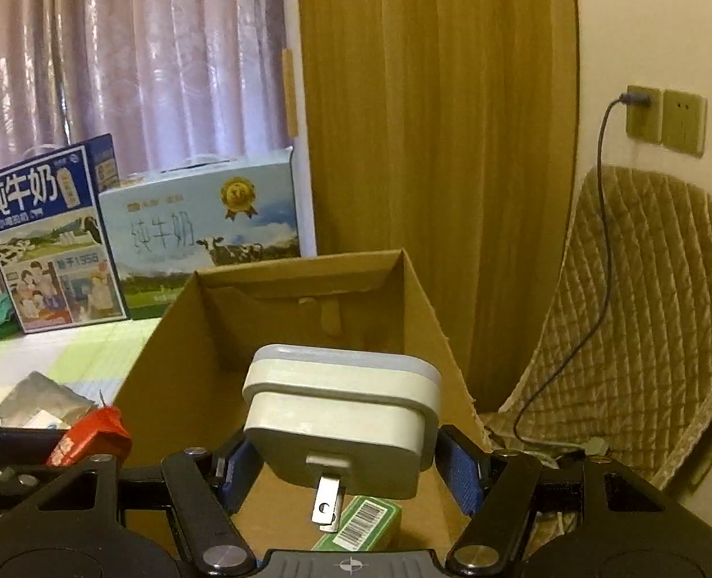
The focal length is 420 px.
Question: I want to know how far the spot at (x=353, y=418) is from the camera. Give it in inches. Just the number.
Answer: 4.2

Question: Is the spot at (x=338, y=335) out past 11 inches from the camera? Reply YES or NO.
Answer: YES

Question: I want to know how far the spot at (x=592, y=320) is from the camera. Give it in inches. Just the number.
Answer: 24.9

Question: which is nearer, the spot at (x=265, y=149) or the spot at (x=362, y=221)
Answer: spot at (x=362, y=221)

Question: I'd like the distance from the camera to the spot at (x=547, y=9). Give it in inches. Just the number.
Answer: 23.5

